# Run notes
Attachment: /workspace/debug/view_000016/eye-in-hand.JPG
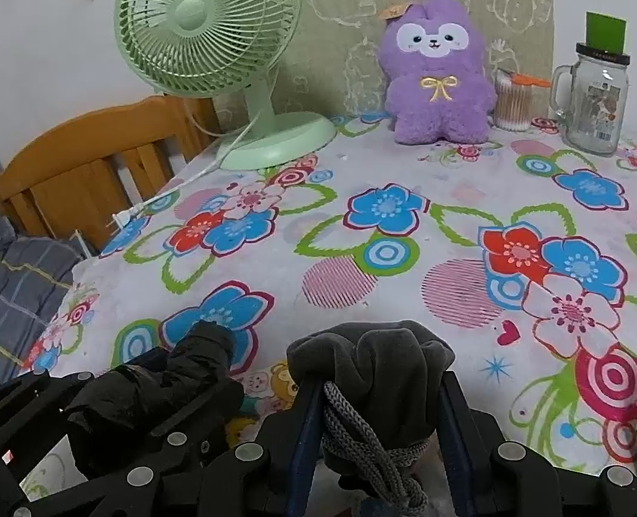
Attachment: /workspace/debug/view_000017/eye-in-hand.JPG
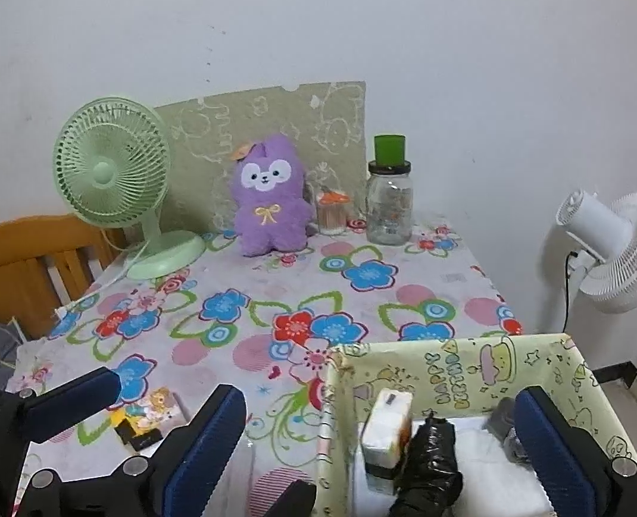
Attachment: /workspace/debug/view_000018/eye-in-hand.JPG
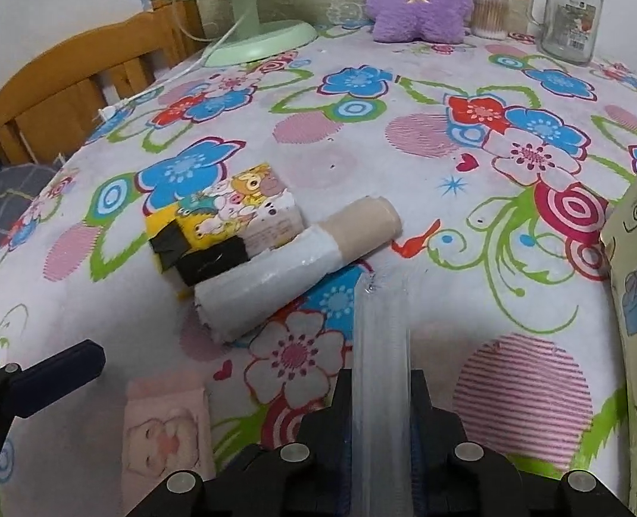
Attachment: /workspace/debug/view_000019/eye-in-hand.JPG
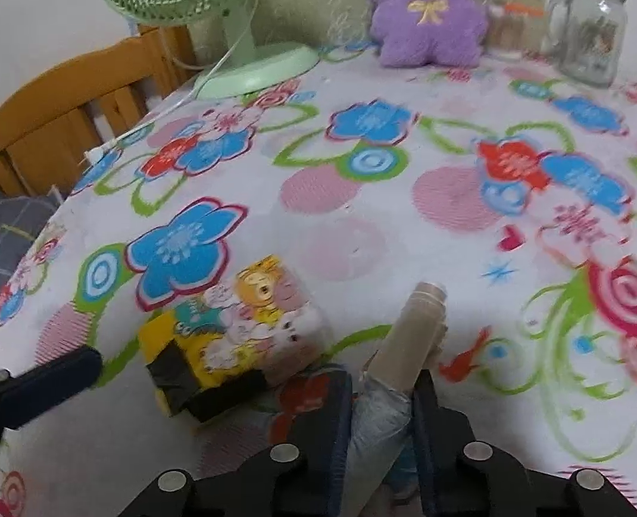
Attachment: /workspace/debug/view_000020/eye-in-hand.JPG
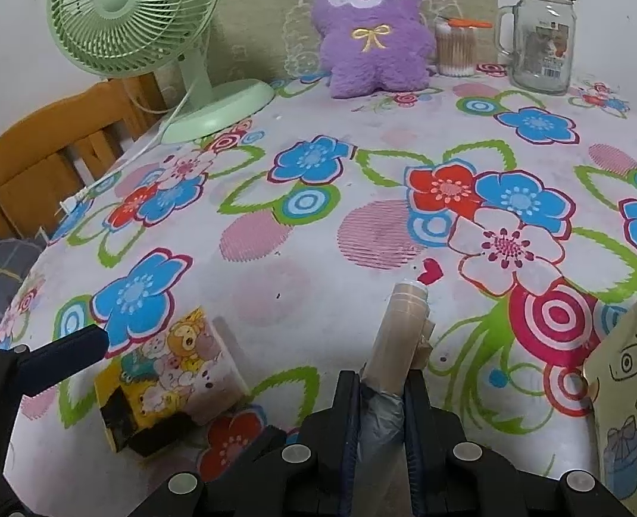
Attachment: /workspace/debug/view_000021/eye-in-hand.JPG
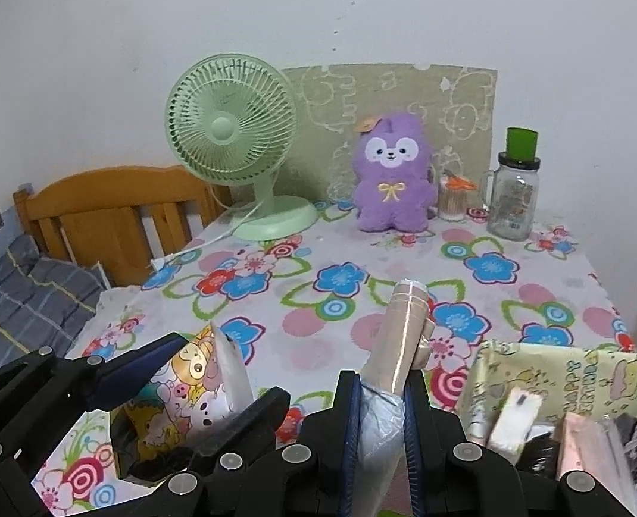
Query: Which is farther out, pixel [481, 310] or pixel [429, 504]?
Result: Pixel [481, 310].
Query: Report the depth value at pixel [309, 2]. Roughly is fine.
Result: 58 centimetres.
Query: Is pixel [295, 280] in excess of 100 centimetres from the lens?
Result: No.
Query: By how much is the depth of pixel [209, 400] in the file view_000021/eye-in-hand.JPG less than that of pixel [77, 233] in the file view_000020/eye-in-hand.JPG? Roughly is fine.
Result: 21 centimetres.
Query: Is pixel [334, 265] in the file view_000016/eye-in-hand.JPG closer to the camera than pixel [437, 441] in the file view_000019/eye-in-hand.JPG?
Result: No.
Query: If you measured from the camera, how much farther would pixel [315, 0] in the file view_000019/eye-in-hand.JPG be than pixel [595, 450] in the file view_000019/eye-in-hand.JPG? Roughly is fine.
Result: 36 centimetres.
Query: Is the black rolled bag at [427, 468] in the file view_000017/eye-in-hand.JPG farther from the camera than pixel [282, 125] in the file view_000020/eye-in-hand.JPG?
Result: No.
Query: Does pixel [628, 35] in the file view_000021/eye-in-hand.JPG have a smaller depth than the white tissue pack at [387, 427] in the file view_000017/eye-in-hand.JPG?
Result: No.
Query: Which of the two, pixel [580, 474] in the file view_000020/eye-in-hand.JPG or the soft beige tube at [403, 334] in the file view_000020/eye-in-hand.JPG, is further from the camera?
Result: The soft beige tube at [403, 334] in the file view_000020/eye-in-hand.JPG.
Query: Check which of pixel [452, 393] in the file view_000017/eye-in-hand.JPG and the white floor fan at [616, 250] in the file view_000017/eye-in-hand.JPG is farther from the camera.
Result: The white floor fan at [616, 250] in the file view_000017/eye-in-hand.JPG.
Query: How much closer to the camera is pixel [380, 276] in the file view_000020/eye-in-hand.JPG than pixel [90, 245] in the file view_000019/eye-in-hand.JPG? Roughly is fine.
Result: 6 centimetres.
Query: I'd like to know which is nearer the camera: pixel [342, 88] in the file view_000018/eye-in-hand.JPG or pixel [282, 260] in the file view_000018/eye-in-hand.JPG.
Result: Pixel [282, 260] in the file view_000018/eye-in-hand.JPG.
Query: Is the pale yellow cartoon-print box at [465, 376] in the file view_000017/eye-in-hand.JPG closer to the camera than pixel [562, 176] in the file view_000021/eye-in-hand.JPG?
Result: Yes.
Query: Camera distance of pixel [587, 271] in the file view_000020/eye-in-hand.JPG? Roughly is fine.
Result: 16 centimetres.
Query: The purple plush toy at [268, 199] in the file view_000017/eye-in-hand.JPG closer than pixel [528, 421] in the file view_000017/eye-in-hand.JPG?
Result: No.
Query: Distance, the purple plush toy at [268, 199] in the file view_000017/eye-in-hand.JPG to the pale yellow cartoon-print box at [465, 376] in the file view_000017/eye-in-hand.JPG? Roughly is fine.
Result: 46 centimetres.
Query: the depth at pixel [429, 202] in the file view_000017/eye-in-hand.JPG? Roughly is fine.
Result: 75 centimetres.
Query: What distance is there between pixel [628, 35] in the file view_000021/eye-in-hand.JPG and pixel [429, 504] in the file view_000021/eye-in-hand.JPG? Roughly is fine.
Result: 81 centimetres.
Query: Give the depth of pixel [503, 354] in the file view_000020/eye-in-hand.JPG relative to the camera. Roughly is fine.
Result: 15 centimetres.
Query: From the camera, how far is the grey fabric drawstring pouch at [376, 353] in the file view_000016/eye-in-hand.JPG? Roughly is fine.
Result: 11 centimetres.
